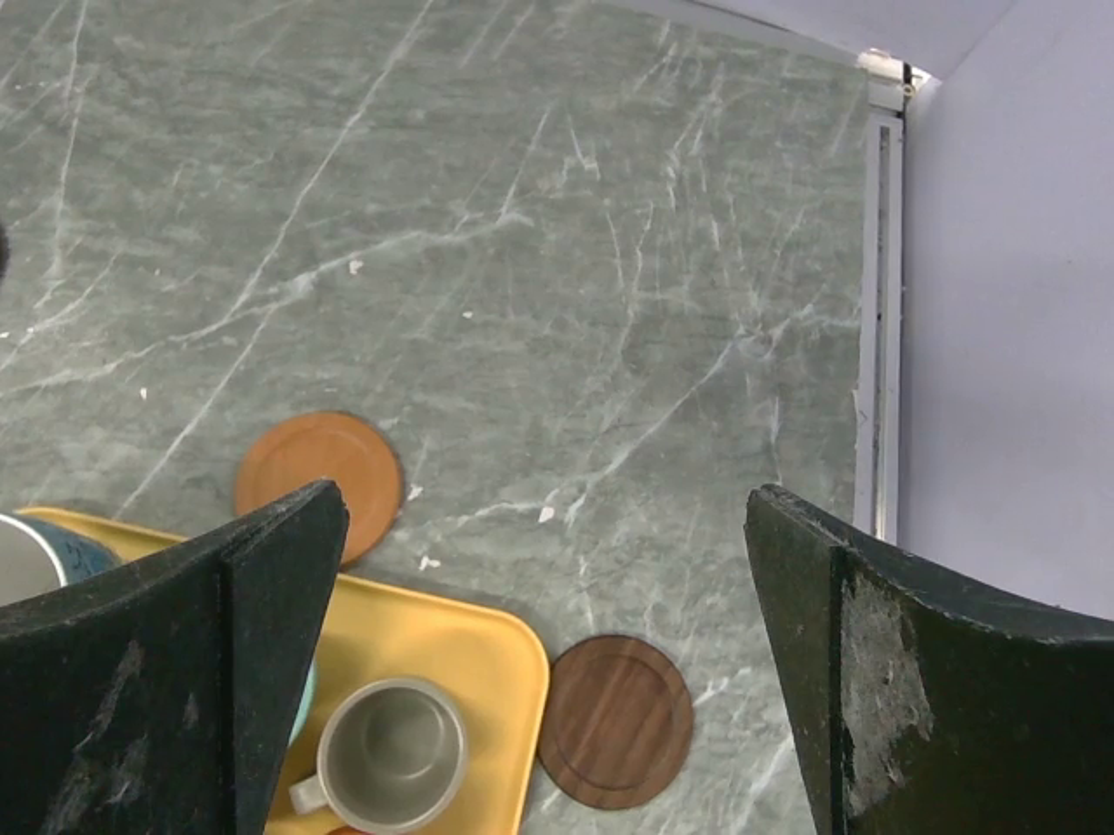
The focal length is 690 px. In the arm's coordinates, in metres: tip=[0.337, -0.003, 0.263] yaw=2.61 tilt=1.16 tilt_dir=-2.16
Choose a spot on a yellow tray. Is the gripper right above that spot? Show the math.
Yellow tray: pixel (385, 630)
Spot straight below the gripper: (504, 559)
Offset right in the picture ≈ -0.064 m
Offset up in the picture ≈ -0.039 m
Picture right, in the arm's axes = (cos(yaw), sin(yaw)) = (cos(2.61), sin(2.61)) = (-0.862, 0.507)
Picture up, in the arm's axes = (-sin(yaw), cos(yaw)) = (-0.507, -0.862)
Move = offset right × picture right + offset up × picture up = -0.064 × (-0.862, 0.507) + (-0.039) × (-0.507, -0.862) = (0.075, 0.001) m
New position = tip + move = (0.337, -0.003) + (0.075, 0.001) = (0.412, -0.002) m
Distance to move = √(0.075² + 0.001²) = 0.075 m
Lined up (within 0.02 m)? 0.075 ≥ 0.02, so no
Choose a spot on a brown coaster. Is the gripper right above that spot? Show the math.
Brown coaster: pixel (617, 726)
Spot straight below the gripper: (504, 559)
Offset right in the picture ≈ 0.064 m
Offset up in the picture ≈ -0.090 m
Picture right, in the arm's axes = (cos(yaw), sin(yaw)) = (cos(2.61), sin(2.61)) = (-0.862, 0.507)
Picture up, in the arm's axes = (-sin(yaw), cos(yaw)) = (-0.507, -0.862)
Move = offset right × picture right + offset up × picture up = 0.064 × (-0.862, 0.507) + (-0.090) × (-0.507, -0.862) = (-0.010, 0.110) m
New position = tip + move = (0.337, -0.003) + (-0.010, 0.110) = (0.327, 0.107) m
Distance to move = √((-0.010)² + 0.110²) = 0.110 m
Lined up (within 0.02 m)? 0.110 ≥ 0.02, so no
